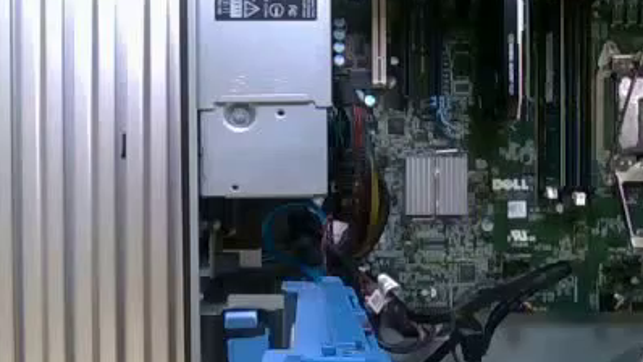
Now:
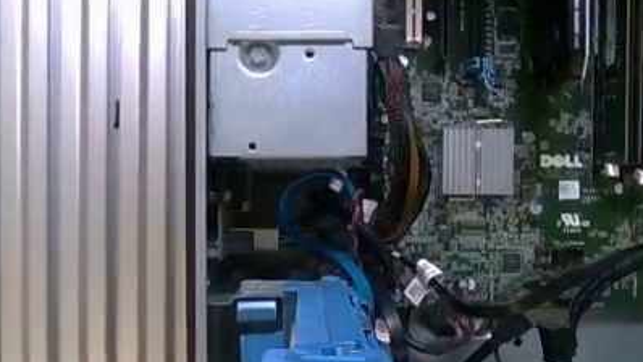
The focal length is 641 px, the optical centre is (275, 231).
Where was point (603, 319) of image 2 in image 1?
[549, 321]
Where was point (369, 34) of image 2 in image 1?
[328, 96]
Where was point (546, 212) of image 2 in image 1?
[497, 229]
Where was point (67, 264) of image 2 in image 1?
[81, 277]
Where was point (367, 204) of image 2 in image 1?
[338, 225]
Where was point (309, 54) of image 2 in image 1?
[280, 113]
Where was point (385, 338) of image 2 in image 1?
hidden
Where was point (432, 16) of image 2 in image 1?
[395, 61]
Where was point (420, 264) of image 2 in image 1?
[381, 278]
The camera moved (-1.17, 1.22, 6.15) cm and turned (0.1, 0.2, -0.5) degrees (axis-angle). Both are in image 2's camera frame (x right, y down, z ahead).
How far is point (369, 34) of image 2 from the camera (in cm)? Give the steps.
Match in image 1: (328, 96)
Lens distortion: small
With the camera's turn undone = (328, 96) rotated by (-0.1, -0.2, 0.5) degrees = (327, 98)
Parallax in y = 98 − 34 = 64 px
Pixels from centre = 98 − 231 = -133 px
Depth = (focal length × move down − pixels from centre × move ahead) ÷ parallax = (641 × 1.22 − (-133) × 6.15) ÷ 64 = (782.02 − (-817.95)) ÷ 64 = 1599.97 ÷ 64 = 25.0 cm
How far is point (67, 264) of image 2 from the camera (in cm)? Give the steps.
Match in image 1: (81, 277)
Lens distortion: small
With the camera's turn undone = (81, 277) rotated by (-0.1, -0.2, 0.5) degrees = (78, 276)
Parallax in y = 276 − 264 = 12 px
Pixels from centre = 276 − 231 = 45 px
Depth = (focal length × move down − pixels from centre × move ahead) ÷ parallax = (641 × 1.22 − 45 × 6.15) ÷ 12 = (782.02 − 276.75) ÷ 12 = 505.27 ÷ 12 = 42.1 cm
